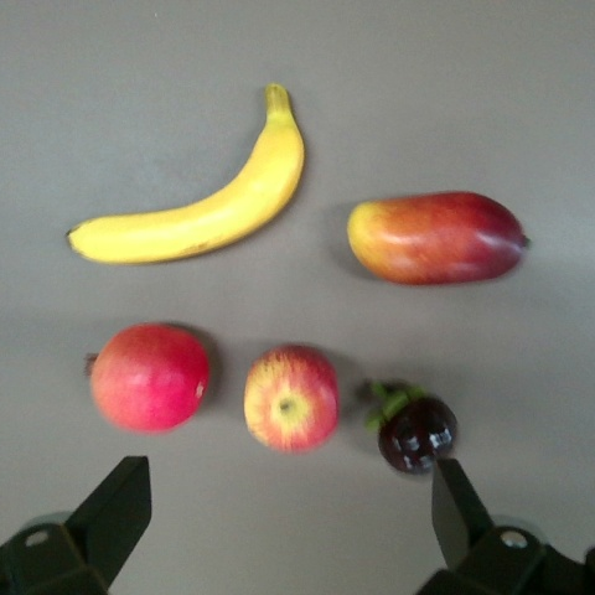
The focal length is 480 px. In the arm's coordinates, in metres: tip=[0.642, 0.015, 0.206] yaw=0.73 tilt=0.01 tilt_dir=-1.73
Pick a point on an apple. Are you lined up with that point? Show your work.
Apple: pixel (290, 402)
Going straight down, the gripper lands at: (308, 373)
Gap right in the picture ~ -0.012 m
Gap up in the picture ~ -0.018 m
Picture right, in the arm's axes = (cos(yaw), sin(yaw)) = (cos(0.73), sin(0.73)) = (0.745, 0.667)
Picture up, in the arm's axes = (-sin(yaw), cos(yaw)) = (-0.667, 0.745)
Move = gap right * picture right + gap up * picture up = -0.012 * (0.745, 0.667) + (-0.018) * (-0.667, 0.745) = (0.003, -0.021) m
Target = tip + move = (0.642, 0.015) + (0.003, -0.021) = (0.645, -0.006) m
Distance to move = sqrt(0.003**2 + (-0.021)**2) = 0.021 m
Lined up (within 0.02 m)? 0.021 >= 0.02, so no
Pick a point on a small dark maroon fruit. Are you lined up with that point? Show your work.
Small dark maroon fruit: pixel (414, 422)
Going straight down, the gripper lands at: (308, 373)
Gap right in the picture ~ 0.073 m
Gap up in the picture ~ -0.040 m
Picture right, in the arm's axes = (cos(yaw), sin(yaw)) = (cos(0.73), sin(0.73)) = (0.745, 0.667)
Picture up, in the arm's axes = (-sin(yaw), cos(yaw)) = (-0.667, 0.745)
Move = gap right * picture right + gap up * picture up = 0.073 * (0.745, 0.667) + (-0.040) * (-0.667, 0.745) = (0.081, 0.019) m
Target = tip + move = (0.642, 0.015) + (0.081, 0.019) = (0.723, 0.034) m
Distance to move = sqrt(0.081**2 + 0.019**2) = 0.083 m
Lined up (within 0.02 m)? 0.083 >= 0.02, so no
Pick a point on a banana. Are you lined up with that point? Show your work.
Banana: pixel (156, 236)
Going straight down, the gripper lands at: (308, 373)
Gap right in the picture ~ -0.105 m
Gap up in the picture ~ 0.094 m
Picture right, in the arm's axes = (cos(yaw), sin(yaw)) = (cos(0.73), sin(0.73)) = (0.745, 0.667)
Picture up, in the arm's axes = (-sin(yaw), cos(yaw)) = (-0.667, 0.745)
Move = gap right * picture right + gap up * picture up = -0.105 * (0.745, 0.667) + 0.094 * (-0.667, 0.745) = (-0.141, 0.000) m
Target = tip + move = (0.642, 0.015) + (-0.141, 0.000) = (0.501, 0.015) m
Distance to move = sqrt((-0.141)**2 + 0.000**2) = 0.141 m
Lined up (within 0.02 m)? 0.141 >= 0.02, so no
